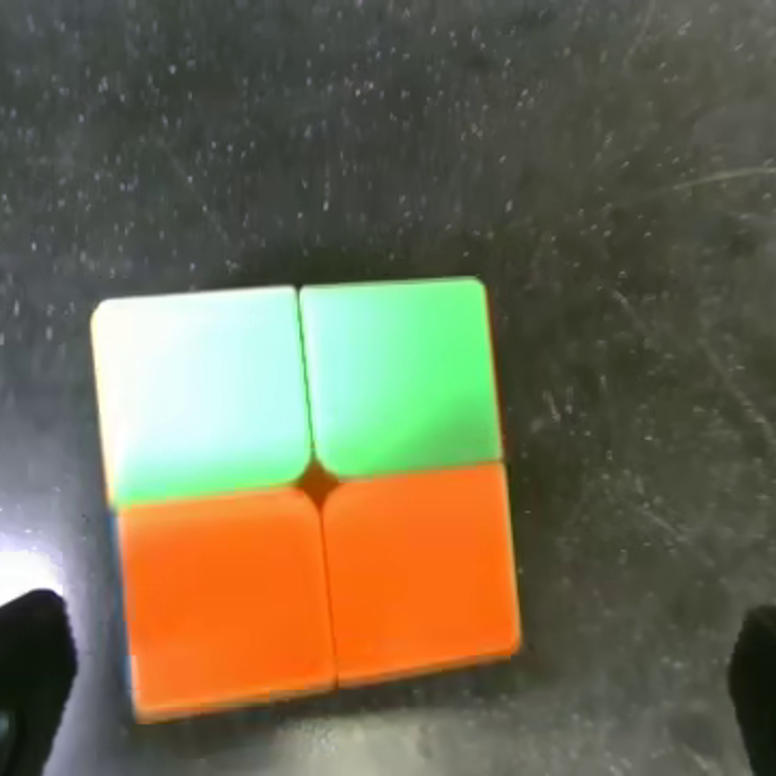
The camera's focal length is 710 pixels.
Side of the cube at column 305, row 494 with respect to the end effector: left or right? Left.
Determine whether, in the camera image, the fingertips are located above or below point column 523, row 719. Above.
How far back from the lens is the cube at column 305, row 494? 9.4 cm.
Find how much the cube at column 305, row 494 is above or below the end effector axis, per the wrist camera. 1.8 cm up.
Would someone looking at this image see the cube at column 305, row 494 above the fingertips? Yes.
